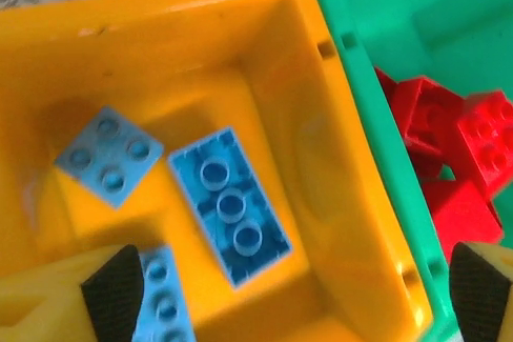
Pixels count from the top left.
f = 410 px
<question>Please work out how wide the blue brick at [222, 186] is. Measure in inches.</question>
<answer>~1.2 inches</answer>
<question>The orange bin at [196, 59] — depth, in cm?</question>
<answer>~19.5 centimeters</answer>
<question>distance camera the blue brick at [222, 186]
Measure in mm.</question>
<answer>~180 millimeters</answer>
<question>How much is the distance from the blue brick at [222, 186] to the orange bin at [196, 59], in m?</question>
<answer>~0.062 meters</answer>
